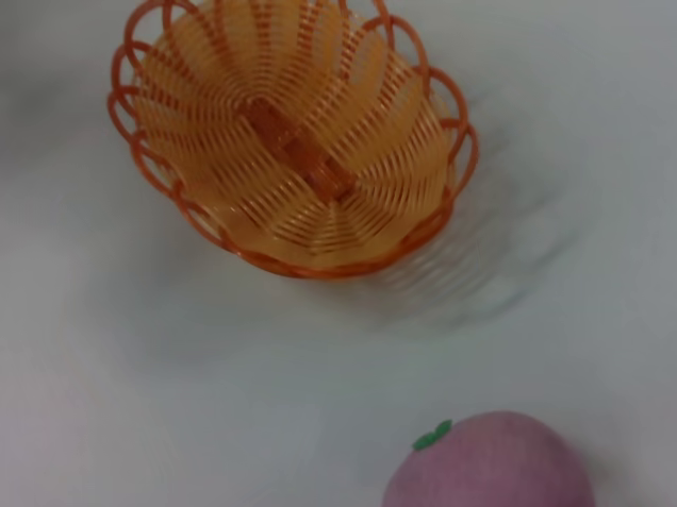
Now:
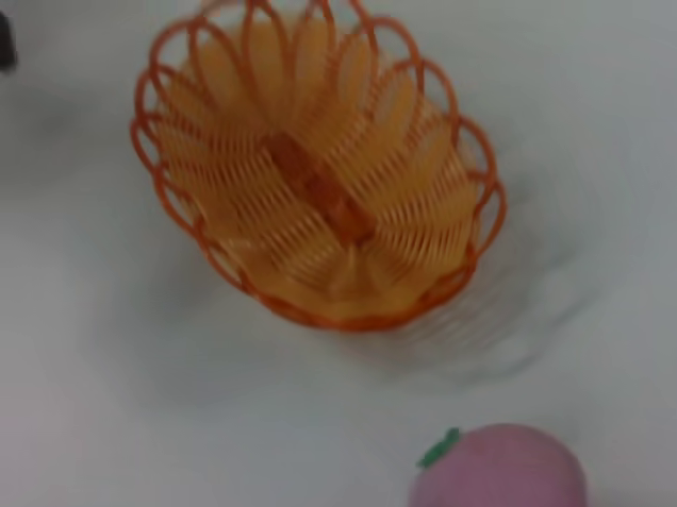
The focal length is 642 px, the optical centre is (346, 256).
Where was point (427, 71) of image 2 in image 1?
[396, 28]
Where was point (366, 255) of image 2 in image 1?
[347, 210]
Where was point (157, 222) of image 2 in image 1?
[139, 194]
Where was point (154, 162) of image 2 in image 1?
[132, 132]
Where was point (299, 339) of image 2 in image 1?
[285, 296]
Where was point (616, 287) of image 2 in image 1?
[599, 223]
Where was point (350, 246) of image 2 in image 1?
[331, 202]
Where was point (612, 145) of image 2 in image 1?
[588, 85]
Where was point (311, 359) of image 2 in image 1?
[298, 315]
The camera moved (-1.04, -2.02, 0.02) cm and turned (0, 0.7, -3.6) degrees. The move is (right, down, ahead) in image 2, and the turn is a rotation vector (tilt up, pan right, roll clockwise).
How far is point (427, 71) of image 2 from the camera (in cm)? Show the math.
In image 1: (396, 28)
Lens distortion: small
Corrected for the turn = (396, 28) rotated by (0, -0.7, 3.6) degrees = (402, 32)
Shift in y = 32 - 71 = -39 px
Pixels from centre = 32 - 256 = -224 px
Depth = (focal length × move down - pixels from centre × move ahead) / shift = (642 × (-2.02) - (-224) × 0.02) / (-39) = (-1296.84 - (-4.48)) / (-39) = -1292.36 / (-39) = 33.1 cm
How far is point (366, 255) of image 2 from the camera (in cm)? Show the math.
In image 1: (347, 210)
Lens distortion: small
Corrected for the turn = (347, 210) rotated by (0, -0.7, 3.6) degrees = (342, 210)
Shift in y = 210 - 255 = -45 px
Pixels from centre = 210 - 256 = -46 px
Depth = (focal length × move down - pixels from centre × move ahead) / shift = (642 × (-2.02) - (-46) × 0.02) / (-45) = (-1296.84 - (-0.92)) / (-45) = -1295.92 / (-45) = 28.8 cm
